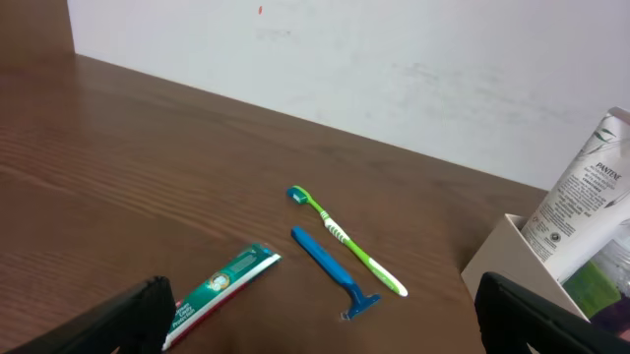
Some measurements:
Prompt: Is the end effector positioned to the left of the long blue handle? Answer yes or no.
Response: No

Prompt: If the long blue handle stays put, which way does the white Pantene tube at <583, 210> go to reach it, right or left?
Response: left

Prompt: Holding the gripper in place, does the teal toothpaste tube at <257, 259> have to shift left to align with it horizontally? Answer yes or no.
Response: No

